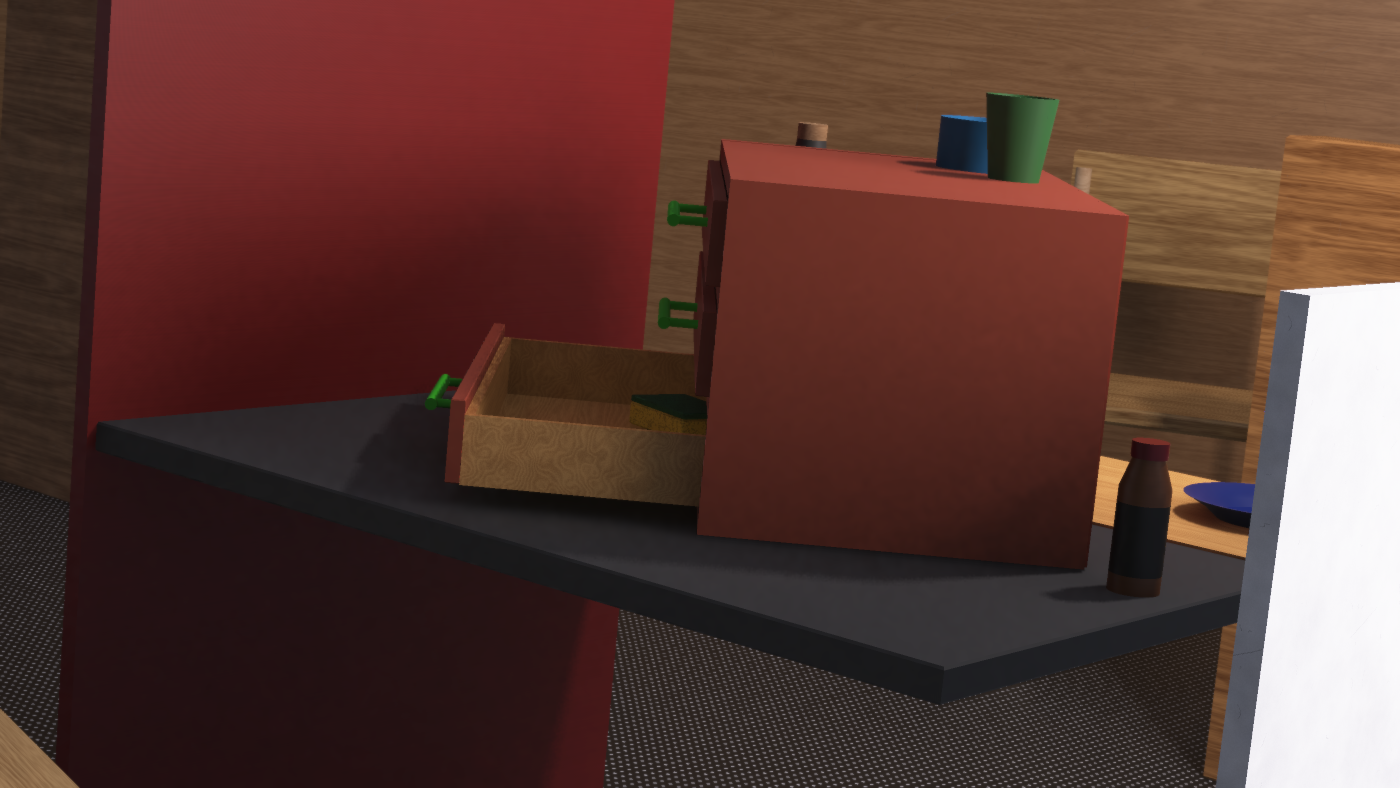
Estimate the distance from the camera to the sponge at pixel x=669, y=413. A rough figure will do. Say it as you would aloud. two hundred thirty-nine centimetres
If you measured from the camera, would the cup at pixel x=1018, y=135 or the surface at x=710, y=154 be closer? the cup at pixel x=1018, y=135
Camera-to-surface at x=659, y=21 range? A rough figure will do. Say it as you would aloud. two hundred eighty-three centimetres
Verify: the surface at x=978, y=366 has smaller depth from the camera than the surface at x=443, y=616. yes
what is distance of the surface at x=915, y=496 to the camera
A rough figure will do. Say it as you would aloud. two hundred eight centimetres
